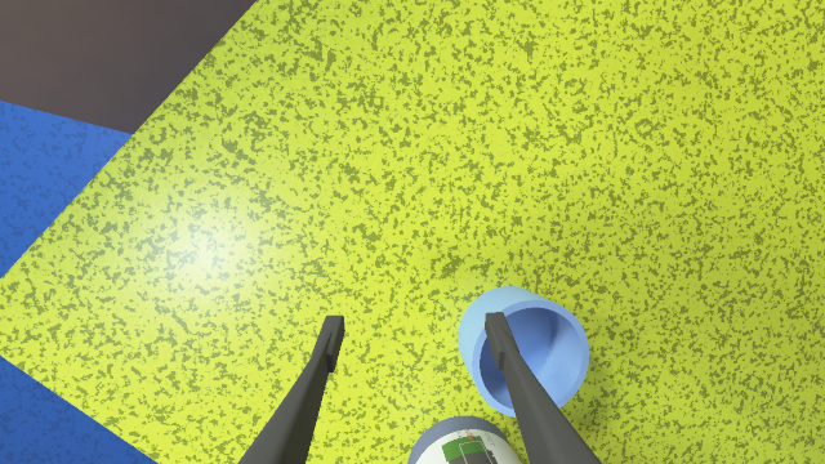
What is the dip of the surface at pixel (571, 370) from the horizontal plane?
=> 88 degrees.
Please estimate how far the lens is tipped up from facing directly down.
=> 9 degrees.
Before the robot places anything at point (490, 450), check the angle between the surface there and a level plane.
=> 90 degrees.
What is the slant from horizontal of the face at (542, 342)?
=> 1 degree.
